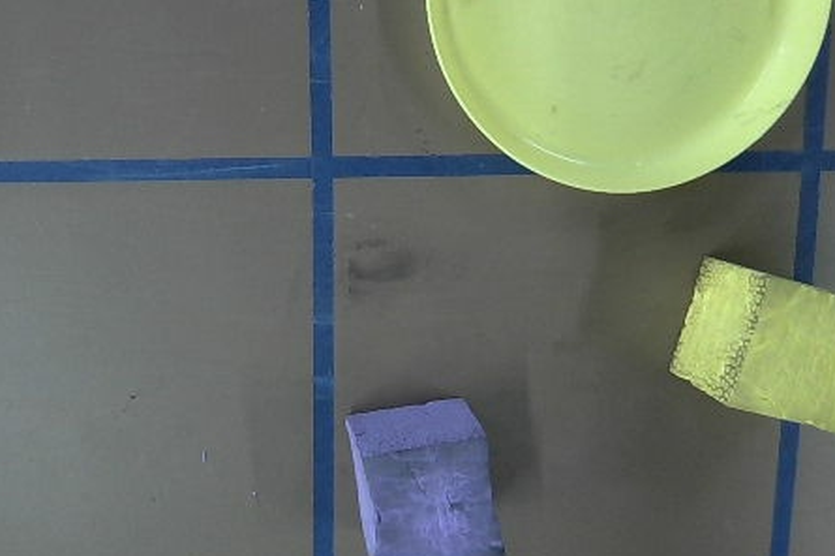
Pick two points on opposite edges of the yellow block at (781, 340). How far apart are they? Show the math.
Actual size ≈ 5.8 cm
Endpoints: (759, 414), (799, 283)
Apparent size = sqrt((799 - 759)^2 + (414 - 283)^2) = 137 px
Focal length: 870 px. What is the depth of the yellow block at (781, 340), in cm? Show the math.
Distance from the camera = focal length * actual size / apparent size = 870 * 5.8 / 137 = 36.8 cm
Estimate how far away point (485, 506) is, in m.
0.37
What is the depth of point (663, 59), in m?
0.40
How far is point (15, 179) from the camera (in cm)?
39.7
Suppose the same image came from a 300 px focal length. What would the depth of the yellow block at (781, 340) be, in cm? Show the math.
Distance from the camera = focal length * actual size / apparent size = 300 * 5.8 / 137 = 12.7 cm
